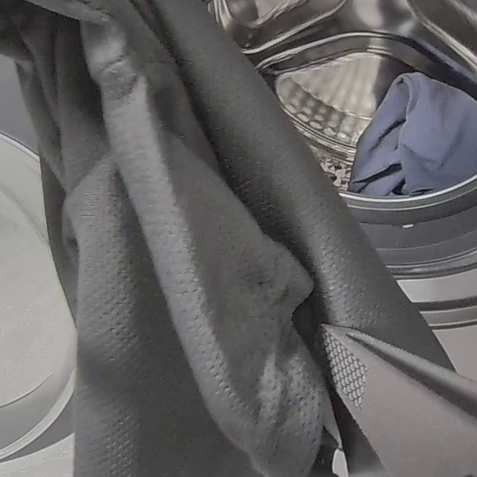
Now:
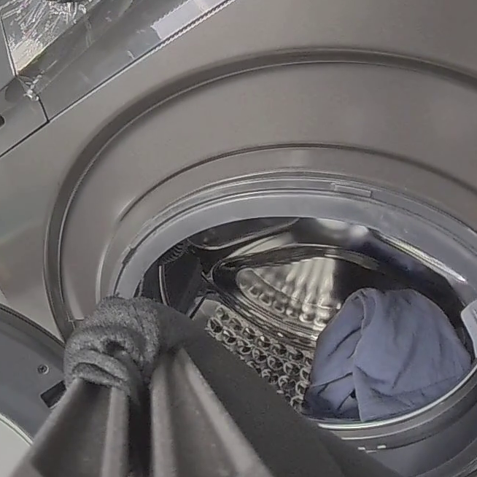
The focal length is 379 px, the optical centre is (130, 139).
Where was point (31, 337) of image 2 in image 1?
hidden
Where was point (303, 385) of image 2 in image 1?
[342, 189]
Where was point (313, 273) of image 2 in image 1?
[356, 78]
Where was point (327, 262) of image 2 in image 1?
[370, 61]
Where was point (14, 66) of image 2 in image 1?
out of view
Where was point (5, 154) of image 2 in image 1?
out of view
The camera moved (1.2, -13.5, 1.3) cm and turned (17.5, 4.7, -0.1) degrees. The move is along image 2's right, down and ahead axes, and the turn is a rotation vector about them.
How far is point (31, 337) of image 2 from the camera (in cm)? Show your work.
Match in image 1: hidden, so can't triangulate
Depth by eye ≈ 31.0 cm
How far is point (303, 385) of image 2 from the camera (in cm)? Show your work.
Match in image 1: (342, 189)
Lens distortion: too large to triangulate
Depth by eye ≈ 45.9 cm
